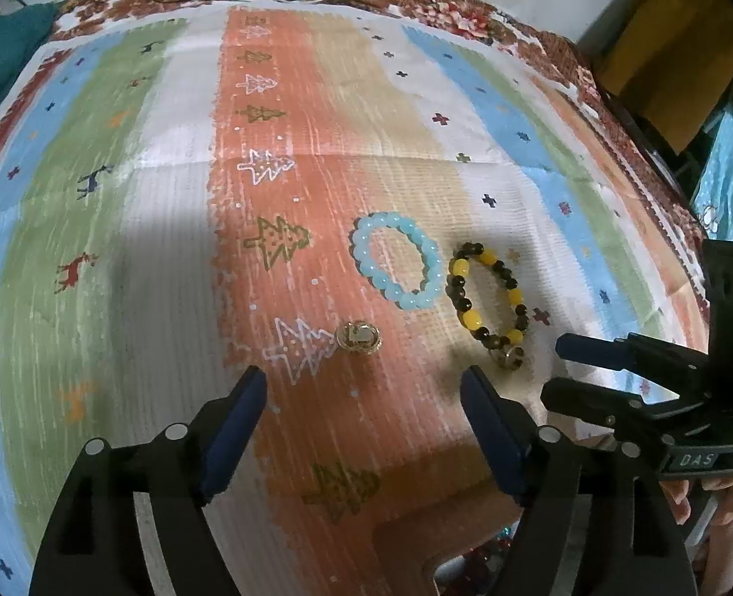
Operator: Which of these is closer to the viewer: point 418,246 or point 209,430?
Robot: Point 209,430 is the nearer one.
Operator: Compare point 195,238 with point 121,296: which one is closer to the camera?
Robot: Should be point 121,296.
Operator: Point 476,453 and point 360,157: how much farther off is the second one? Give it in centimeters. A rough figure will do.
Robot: Depth difference is 7 cm.
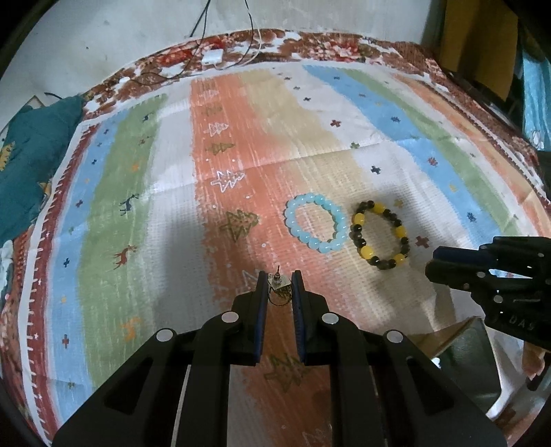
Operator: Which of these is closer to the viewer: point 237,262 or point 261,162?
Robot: Point 237,262 is the nearer one.
